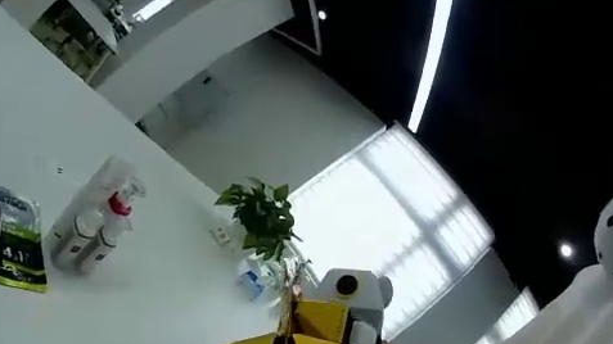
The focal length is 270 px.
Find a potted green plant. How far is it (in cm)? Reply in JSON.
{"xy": [261, 206], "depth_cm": 110.9}
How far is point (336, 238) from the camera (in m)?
2.52
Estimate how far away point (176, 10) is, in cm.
202.9
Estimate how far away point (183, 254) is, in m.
0.73
